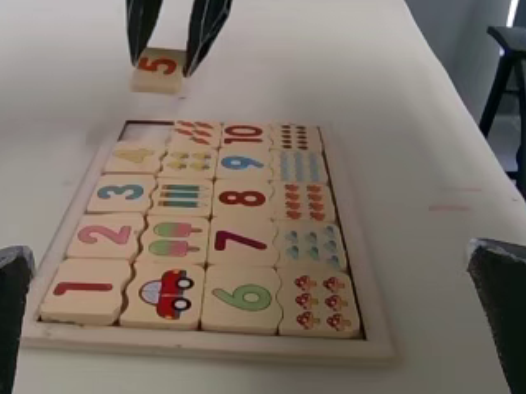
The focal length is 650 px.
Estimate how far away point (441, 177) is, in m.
0.335
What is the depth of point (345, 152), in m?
0.358
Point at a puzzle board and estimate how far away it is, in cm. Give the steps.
Location: (208, 239)
Endpoints: (60, 229), (366, 246)
Apparent span = √((366 - 60)² + (246 - 229)²) = 306 px
Real span ≈ 12.9 cm
Distance from the camera = focal length · real span / apparent span = 650 · 12.9 / 306 = 27.4 cm
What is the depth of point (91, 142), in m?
0.364
